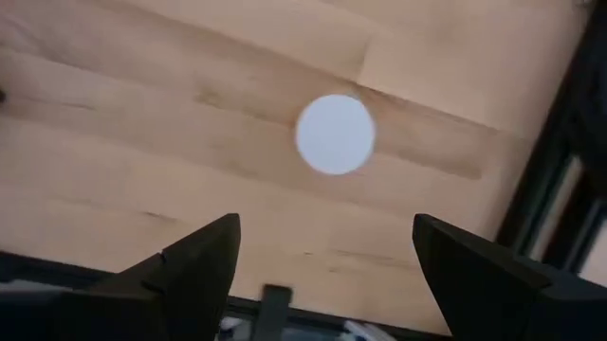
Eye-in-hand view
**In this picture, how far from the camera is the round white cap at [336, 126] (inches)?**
6.6

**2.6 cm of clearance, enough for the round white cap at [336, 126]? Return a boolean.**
false

